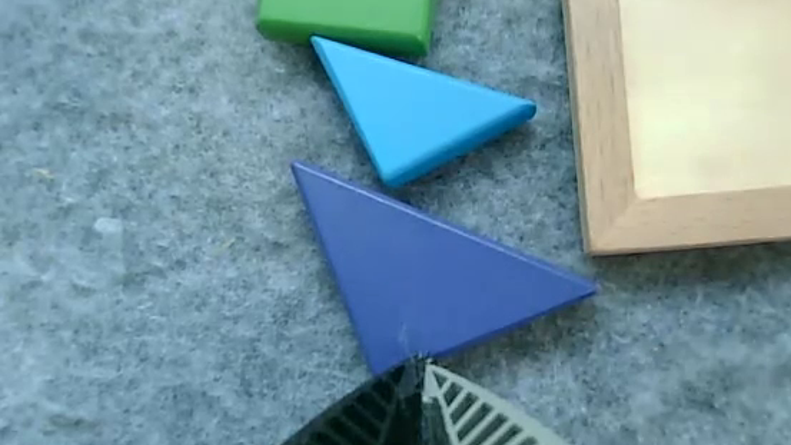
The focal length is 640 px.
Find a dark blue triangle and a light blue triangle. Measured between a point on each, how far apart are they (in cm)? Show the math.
Dark blue triangle: at (421, 274), depth ≈ 12.4 cm
Light blue triangle: at (415, 119), depth ≈ 12.7 cm
Offset in the image plane ≈ 3.0 cm
Depth offset = 12.7 - 12.4 = 0.3 cm
Total distance = √(offset in the image plane² + depth offset²) = √(3.0² + 0.3²) = 3.0 cm
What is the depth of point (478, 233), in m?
0.133
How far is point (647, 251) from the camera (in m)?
0.124
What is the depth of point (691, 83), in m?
0.130
